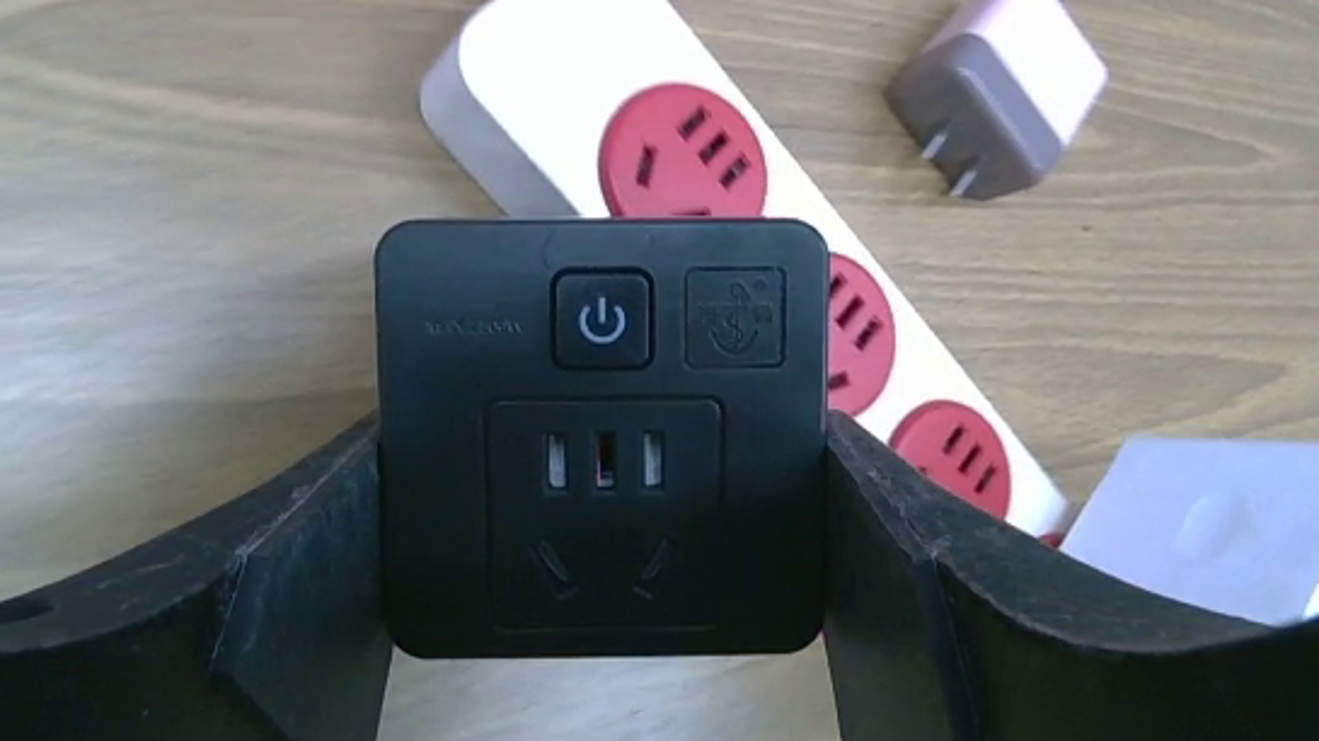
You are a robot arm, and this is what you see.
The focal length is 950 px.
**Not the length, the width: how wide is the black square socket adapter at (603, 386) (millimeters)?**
58 millimeters

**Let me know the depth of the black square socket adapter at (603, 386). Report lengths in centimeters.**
12.4 centimeters

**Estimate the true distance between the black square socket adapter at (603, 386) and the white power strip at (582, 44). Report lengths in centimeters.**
8.0 centimeters

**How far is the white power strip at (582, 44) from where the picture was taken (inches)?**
6.9 inches

